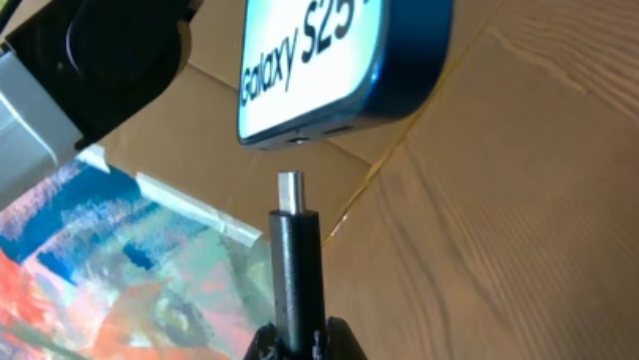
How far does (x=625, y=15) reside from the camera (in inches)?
18.99

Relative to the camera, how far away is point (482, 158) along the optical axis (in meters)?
0.582

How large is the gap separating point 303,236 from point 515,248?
1.362ft

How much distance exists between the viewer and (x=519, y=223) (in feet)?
1.553

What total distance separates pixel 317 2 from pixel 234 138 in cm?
75.3

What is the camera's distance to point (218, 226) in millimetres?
887

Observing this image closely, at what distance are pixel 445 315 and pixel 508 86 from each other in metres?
0.278

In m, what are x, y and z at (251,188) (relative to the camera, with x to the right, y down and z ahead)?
(-0.114, 0.014, 0.848)

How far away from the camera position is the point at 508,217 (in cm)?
49.2

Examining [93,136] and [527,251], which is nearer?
[93,136]

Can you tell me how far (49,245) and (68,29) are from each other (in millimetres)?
810

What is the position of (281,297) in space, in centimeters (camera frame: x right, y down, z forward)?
(-0.7, 2.0, 8.9)

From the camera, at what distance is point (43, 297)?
0.937 metres

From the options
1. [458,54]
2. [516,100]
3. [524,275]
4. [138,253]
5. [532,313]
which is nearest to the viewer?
[532,313]

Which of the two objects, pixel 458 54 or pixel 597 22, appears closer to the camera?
pixel 597 22

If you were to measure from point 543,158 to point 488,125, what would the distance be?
123 millimetres

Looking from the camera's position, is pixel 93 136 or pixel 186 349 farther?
pixel 186 349

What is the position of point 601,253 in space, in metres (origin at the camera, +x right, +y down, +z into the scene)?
(0.203, 0.053, 0.379)

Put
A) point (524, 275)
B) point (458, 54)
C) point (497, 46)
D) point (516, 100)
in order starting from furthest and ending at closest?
point (458, 54), point (497, 46), point (516, 100), point (524, 275)

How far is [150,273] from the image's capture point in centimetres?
92.7

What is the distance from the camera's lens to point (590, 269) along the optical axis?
0.381m

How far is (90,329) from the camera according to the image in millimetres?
975

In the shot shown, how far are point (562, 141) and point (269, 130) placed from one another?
44.9 centimetres
